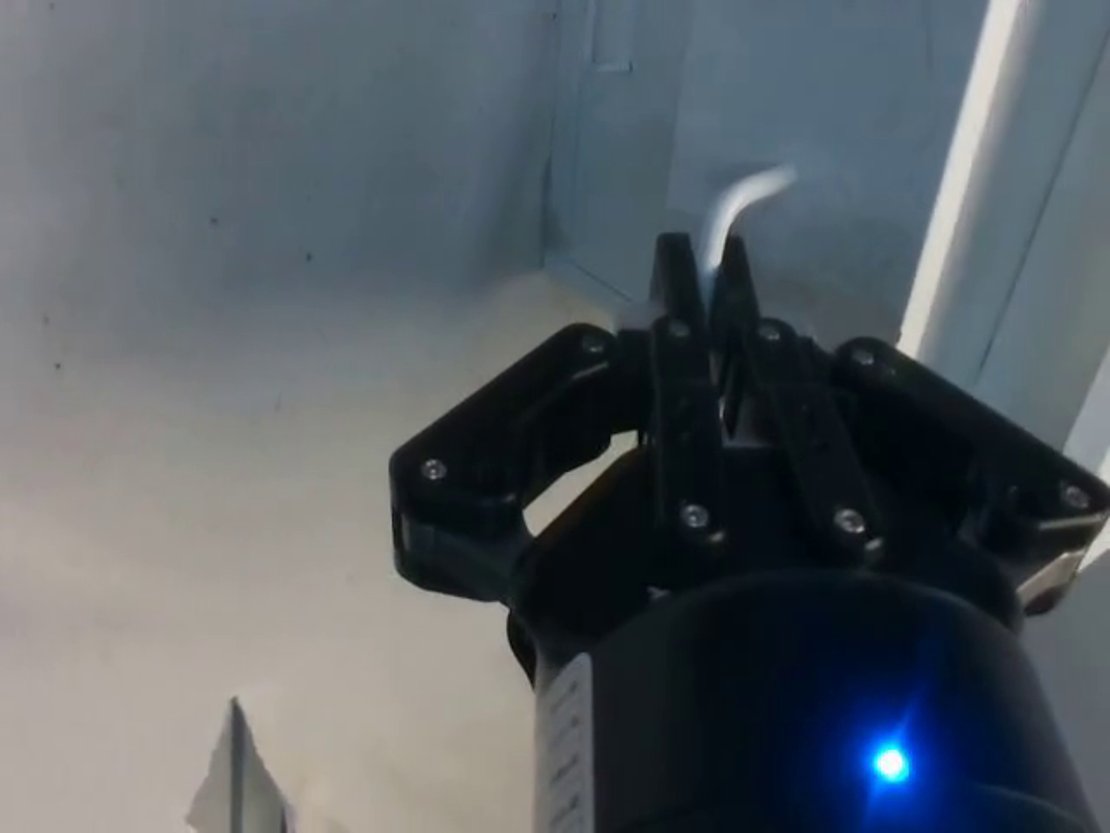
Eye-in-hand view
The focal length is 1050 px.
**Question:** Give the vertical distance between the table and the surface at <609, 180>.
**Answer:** About 5 centimeters

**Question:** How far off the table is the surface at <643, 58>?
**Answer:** About 7 centimeters

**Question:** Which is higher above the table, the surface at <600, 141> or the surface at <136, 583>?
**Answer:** The surface at <600, 141>

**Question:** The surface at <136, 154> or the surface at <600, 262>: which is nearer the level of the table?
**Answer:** The surface at <136, 154>

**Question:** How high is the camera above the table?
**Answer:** About 45 centimeters

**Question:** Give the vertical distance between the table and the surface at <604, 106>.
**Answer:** About 4 centimeters

